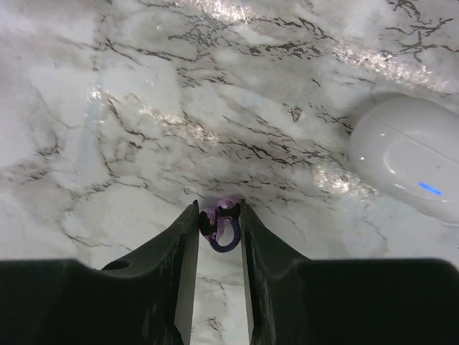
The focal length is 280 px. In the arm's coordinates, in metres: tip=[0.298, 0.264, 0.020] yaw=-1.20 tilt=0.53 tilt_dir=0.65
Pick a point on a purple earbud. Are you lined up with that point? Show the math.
Purple earbud: pixel (228, 206)
Where the gripper would land: (221, 208)
Gap right in the image ≈ 0.004 m
Gap up in the image ≈ 0.001 m
Image right, in the arm's axes = (cos(yaw), sin(yaw)) = (cos(-1.20), sin(-1.20)) = (0.362, -0.932)
Image up, in the arm's axes = (-sin(yaw), cos(yaw)) = (0.932, 0.362)
Move = gap right × image right + gap up × image up = 0.004 × (0.362, -0.932) + 0.001 × (0.932, 0.362) = (0.002, -0.003) m
Target = tip + move = (0.298, 0.264) + (0.002, -0.003) = (0.300, 0.261) m
Distance to move = √(0.002² + (-0.003)²) = 0.004 m
Lined up (within 0.02 m)? 0.004 < 0.02, so yes
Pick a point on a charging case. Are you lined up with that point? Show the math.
Charging case: pixel (404, 149)
Where the gripper would land: (221, 208)
Gap right in the image ≈ 0.075 m
Gap up in the image ≈ 0.042 m
Image right, in the arm's axes = (cos(yaw), sin(yaw)) = (cos(-1.20), sin(-1.20)) = (0.362, -0.932)
Image up, in the arm's axes = (-sin(yaw), cos(yaw)) = (0.932, 0.362)
Move = gap right × image right + gap up × image up = 0.075 × (0.362, -0.932) + 0.042 × (0.932, 0.362) = (0.066, -0.055) m
Target = tip + move = (0.298, 0.264) + (0.066, -0.055) = (0.364, 0.209) m
Distance to move = √(0.066² + (-0.055)²) = 0.086 m
Lined up (within 0.02 m)? 0.086 ≥ 0.02, so no
